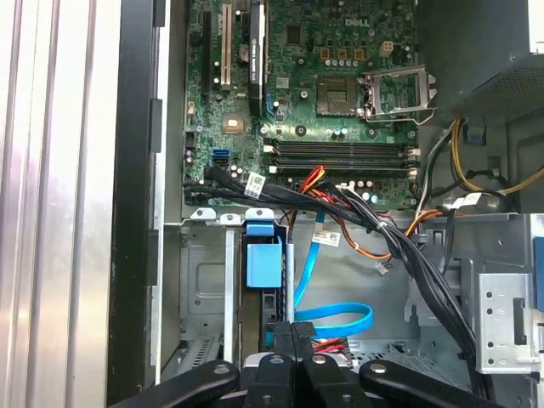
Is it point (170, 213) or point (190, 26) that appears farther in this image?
point (190, 26)

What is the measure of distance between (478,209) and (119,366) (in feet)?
0.891

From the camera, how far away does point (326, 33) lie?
1.180 feet

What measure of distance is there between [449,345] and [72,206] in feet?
1.311

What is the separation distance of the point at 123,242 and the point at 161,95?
8.8cm

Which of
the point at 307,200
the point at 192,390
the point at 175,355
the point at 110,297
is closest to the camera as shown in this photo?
the point at 192,390

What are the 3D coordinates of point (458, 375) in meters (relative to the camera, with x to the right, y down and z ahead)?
(0.161, 0.143, 0.285)

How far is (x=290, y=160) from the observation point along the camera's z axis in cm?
34.2

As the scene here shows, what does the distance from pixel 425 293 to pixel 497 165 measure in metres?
0.214

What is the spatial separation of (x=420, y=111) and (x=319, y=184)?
0.472 feet

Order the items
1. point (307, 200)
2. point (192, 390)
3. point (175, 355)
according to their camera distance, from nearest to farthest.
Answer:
point (192, 390)
point (307, 200)
point (175, 355)

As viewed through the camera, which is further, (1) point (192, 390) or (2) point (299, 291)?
(2) point (299, 291)

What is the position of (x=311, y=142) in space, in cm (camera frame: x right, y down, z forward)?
(4.3, -6.7, 34.6)

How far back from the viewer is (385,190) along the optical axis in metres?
0.353

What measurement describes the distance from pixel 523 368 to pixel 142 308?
9.07 inches

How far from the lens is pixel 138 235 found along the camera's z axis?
0.612 ft

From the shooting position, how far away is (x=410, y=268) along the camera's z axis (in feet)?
0.899

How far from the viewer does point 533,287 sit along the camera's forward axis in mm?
207

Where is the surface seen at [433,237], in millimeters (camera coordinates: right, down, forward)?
(156, 29, 321)

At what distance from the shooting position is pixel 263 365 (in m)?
0.114

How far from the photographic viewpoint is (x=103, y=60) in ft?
1.212

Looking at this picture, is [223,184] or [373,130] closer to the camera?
[223,184]

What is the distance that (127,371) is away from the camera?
183 mm
